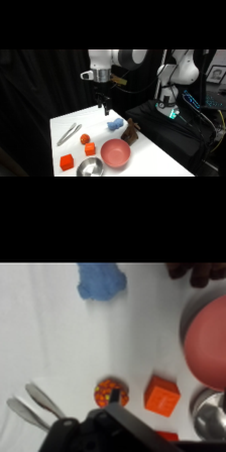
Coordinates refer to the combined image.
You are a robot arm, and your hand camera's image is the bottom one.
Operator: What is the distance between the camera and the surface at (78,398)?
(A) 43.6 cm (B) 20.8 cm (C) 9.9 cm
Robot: (A)
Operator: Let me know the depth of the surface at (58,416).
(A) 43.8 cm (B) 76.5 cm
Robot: (A)
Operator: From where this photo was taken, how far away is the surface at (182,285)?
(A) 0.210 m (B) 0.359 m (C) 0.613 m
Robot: (B)
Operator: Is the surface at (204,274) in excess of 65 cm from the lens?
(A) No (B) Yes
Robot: (A)
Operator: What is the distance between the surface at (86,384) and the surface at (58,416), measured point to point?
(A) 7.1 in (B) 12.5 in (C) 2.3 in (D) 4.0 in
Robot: (D)
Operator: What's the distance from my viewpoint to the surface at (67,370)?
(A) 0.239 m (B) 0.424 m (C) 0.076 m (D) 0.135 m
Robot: (B)
